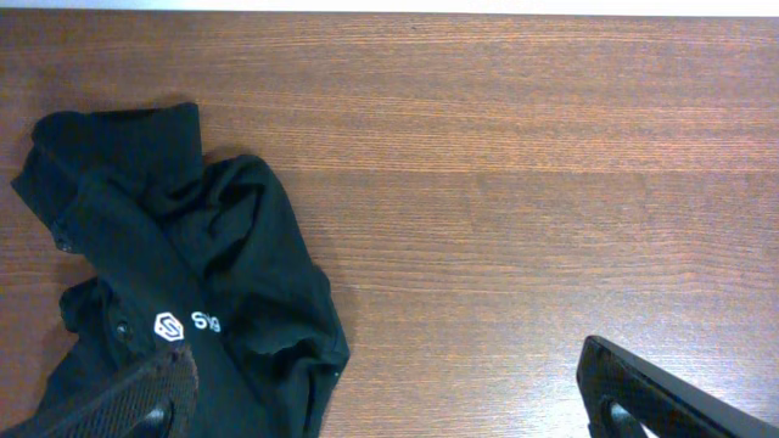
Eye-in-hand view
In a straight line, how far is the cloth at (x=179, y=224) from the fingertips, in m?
Approximately 0.243 m.
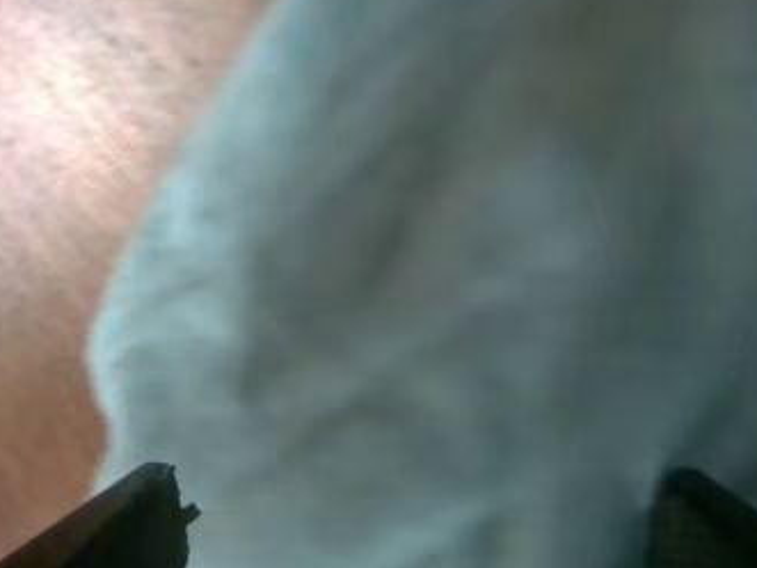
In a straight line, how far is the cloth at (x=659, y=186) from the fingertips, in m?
Approximately 0.063 m.
